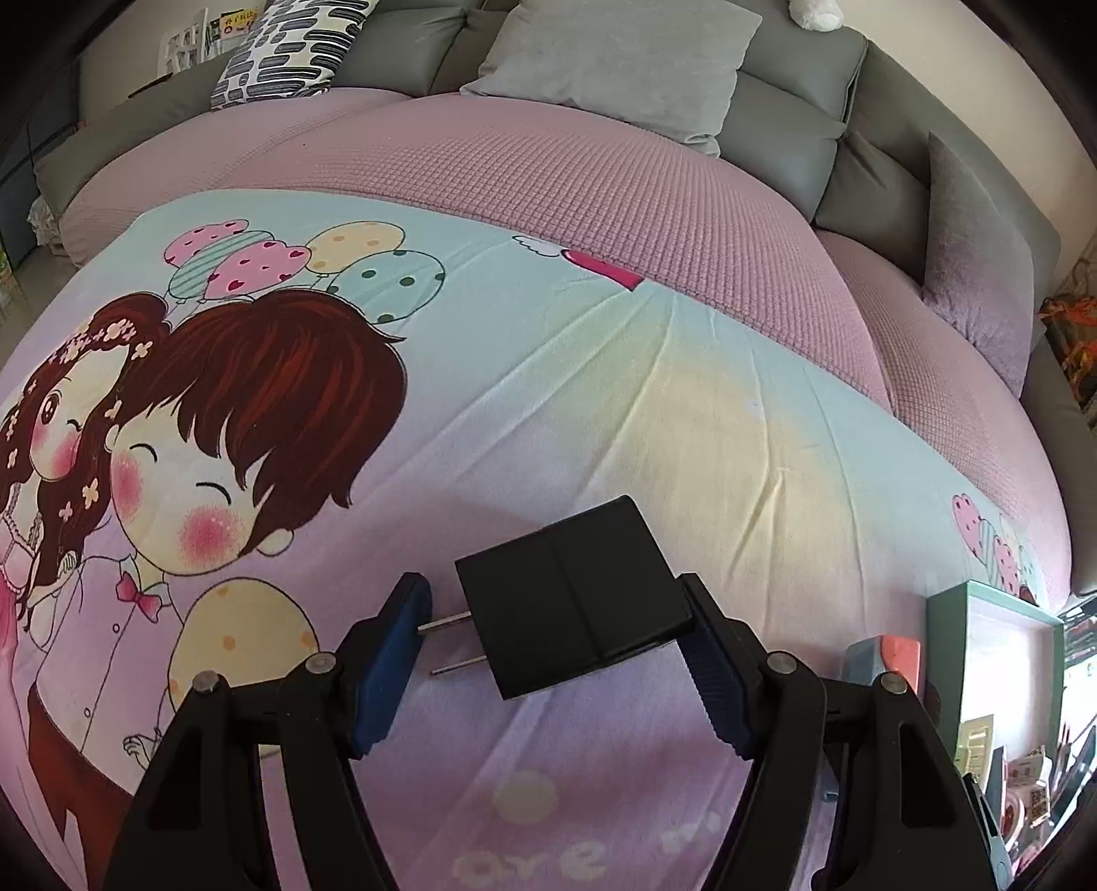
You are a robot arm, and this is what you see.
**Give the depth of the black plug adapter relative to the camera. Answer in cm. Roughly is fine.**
10 cm.

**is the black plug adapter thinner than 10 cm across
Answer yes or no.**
Yes.

